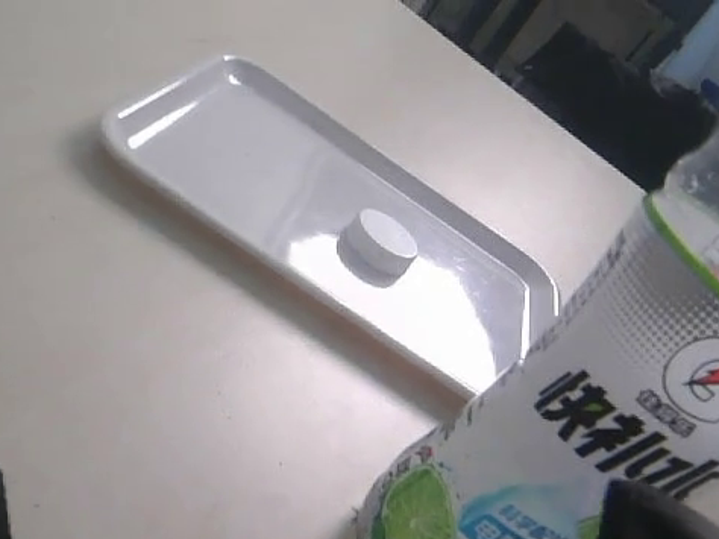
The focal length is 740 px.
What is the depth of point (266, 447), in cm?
26.6
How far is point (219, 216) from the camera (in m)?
0.350
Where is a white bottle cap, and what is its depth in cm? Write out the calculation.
Location: (376, 236)
Opposite edges: (357, 216), (407, 266)
Size in pixels = sqrt((407 - 357)^2 + (266 - 216)^2) = 71 px
True size ≈ 3.7 cm
Depth = focal length * true size / size in pixels = 740 * 3.7 / 71 = 38.6 cm
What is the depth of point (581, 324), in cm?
18.7
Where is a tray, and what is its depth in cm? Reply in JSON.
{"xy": [238, 151], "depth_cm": 40.5}
